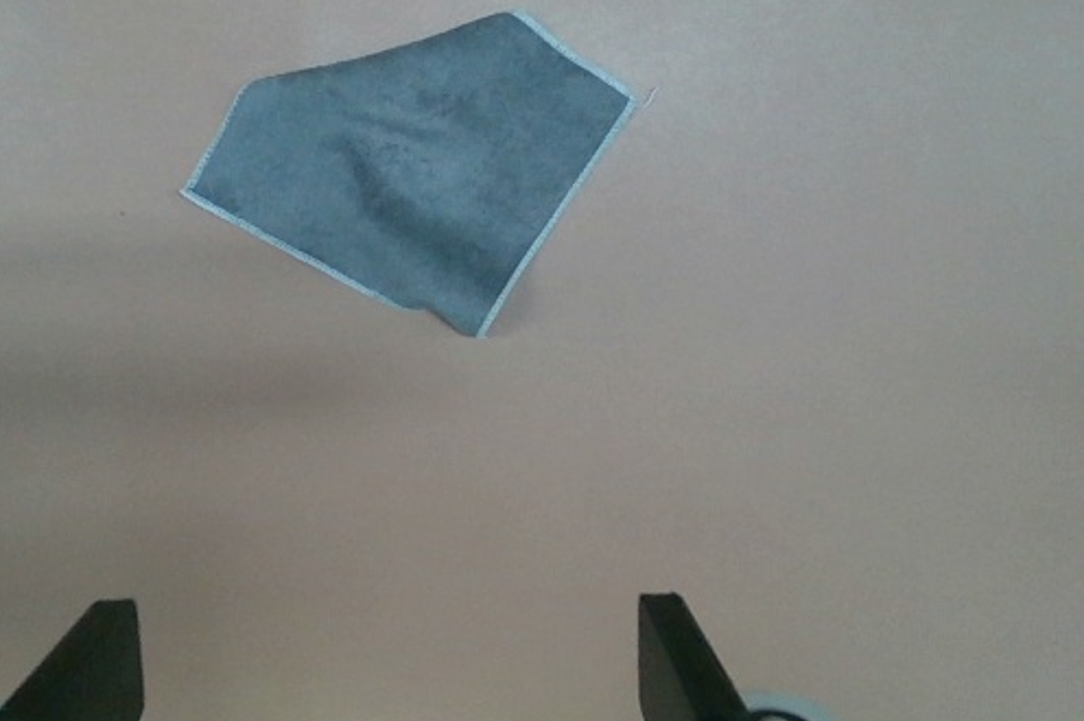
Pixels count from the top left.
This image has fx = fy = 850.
Query: Can the hand, opened 8.7 cm, get around the grey cloth?
Result: no
Query: What's the camera's distance to the grey cloth? A rough figure will do.
Result: roughly 60 cm
